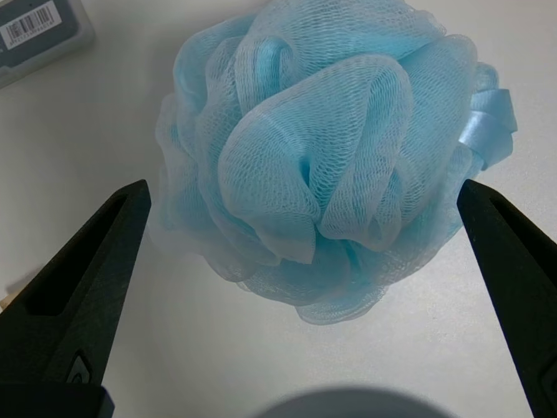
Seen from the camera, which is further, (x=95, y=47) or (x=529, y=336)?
(x=95, y=47)

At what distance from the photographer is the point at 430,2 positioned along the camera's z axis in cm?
22.7

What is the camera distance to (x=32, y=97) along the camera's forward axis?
23.7cm

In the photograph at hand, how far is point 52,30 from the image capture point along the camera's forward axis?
22.0cm

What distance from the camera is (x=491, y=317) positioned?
23.6 centimetres

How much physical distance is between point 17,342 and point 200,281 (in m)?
0.176

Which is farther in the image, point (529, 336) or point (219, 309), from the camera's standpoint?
point (219, 309)

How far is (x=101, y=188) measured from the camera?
23.9 centimetres

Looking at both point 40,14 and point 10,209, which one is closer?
point 40,14

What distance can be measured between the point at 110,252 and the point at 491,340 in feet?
0.751

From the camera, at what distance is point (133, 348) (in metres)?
0.245

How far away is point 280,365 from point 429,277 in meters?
0.102

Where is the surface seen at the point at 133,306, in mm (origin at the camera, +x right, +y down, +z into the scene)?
(-89, 59, 243)

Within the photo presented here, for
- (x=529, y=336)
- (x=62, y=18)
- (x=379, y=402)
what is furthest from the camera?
(x=379, y=402)

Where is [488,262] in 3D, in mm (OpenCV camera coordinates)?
(52, 13, 102)

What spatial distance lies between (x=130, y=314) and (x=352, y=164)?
0.190m

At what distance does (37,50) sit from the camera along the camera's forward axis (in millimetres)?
221

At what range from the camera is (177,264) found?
241 millimetres

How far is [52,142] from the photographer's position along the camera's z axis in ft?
0.783

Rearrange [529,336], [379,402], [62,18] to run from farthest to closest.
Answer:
[379,402], [62,18], [529,336]

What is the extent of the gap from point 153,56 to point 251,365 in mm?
192

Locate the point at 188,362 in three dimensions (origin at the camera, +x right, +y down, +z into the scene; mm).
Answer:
(-55, 94, 244)

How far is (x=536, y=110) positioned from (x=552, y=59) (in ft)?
0.095
